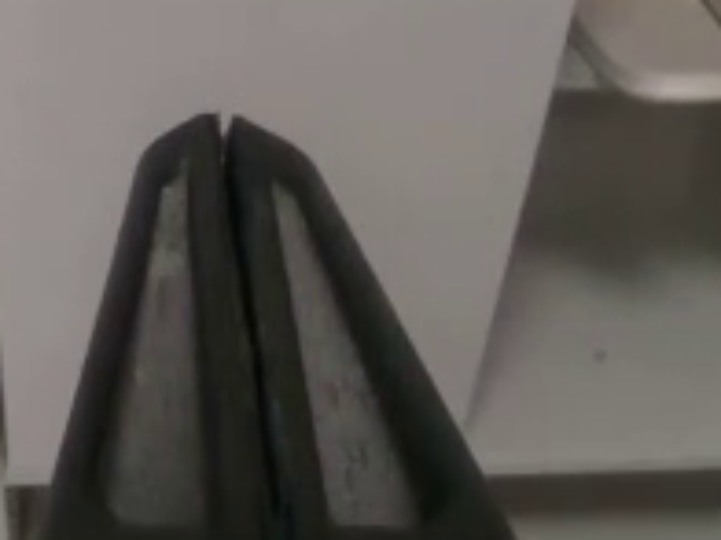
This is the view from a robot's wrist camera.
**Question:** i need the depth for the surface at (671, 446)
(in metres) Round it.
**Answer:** around 0.70 metres

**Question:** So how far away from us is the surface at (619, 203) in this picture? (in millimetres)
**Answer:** around 846 millimetres

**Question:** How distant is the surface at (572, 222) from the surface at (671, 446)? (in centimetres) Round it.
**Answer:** around 18 centimetres

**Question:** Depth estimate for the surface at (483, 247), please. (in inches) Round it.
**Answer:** around 22 inches

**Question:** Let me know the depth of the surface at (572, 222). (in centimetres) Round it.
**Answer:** around 83 centimetres

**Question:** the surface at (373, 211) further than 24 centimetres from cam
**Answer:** yes

